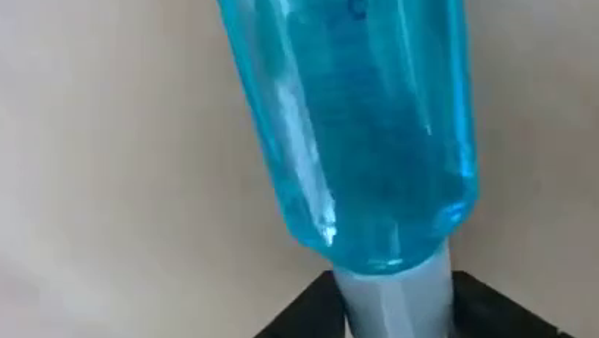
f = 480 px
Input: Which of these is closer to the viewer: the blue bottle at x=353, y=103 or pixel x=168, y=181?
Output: The blue bottle at x=353, y=103
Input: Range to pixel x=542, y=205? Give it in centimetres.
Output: 9.9 centimetres
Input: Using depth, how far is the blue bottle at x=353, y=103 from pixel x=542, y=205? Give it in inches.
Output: 2.3 inches
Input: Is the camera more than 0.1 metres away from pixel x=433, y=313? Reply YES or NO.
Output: NO
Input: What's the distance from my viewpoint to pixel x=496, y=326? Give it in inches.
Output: 2.8 inches
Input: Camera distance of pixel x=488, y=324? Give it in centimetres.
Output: 7.2 centimetres
